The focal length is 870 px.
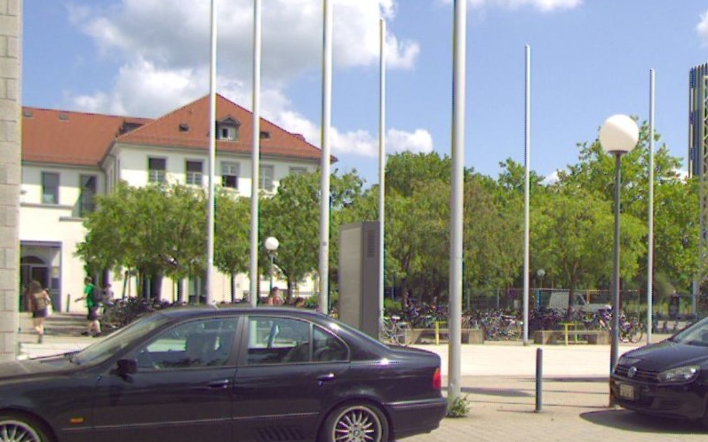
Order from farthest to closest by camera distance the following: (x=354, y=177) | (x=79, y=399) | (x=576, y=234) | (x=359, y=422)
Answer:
(x=576, y=234)
(x=354, y=177)
(x=359, y=422)
(x=79, y=399)

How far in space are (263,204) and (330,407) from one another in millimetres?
25522

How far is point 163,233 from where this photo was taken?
2986cm

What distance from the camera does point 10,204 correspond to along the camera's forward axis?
9.15 meters

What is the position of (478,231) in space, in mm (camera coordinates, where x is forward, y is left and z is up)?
(33986, -4916, -382)

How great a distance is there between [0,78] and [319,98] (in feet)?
25.4

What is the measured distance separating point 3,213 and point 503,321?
25730 mm

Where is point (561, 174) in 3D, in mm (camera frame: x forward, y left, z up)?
(54561, -13202, 2844)

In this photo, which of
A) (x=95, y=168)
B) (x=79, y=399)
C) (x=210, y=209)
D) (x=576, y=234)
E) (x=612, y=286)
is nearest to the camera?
(x=79, y=399)

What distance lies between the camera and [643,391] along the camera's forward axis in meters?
10.2

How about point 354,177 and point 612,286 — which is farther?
point 354,177

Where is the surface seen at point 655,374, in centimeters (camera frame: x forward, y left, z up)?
(1010, -363, -177)

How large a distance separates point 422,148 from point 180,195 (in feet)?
172

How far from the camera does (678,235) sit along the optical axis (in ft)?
171

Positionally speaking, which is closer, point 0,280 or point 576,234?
point 0,280

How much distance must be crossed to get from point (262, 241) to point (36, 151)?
154 ft

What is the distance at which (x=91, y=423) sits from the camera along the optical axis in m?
7.08

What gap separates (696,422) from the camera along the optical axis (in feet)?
33.7

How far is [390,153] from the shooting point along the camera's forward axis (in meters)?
78.3

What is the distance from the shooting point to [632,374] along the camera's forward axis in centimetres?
1036

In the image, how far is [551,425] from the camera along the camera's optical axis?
32.1 feet

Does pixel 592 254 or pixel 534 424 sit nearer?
pixel 534 424

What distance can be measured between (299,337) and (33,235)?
1734 inches
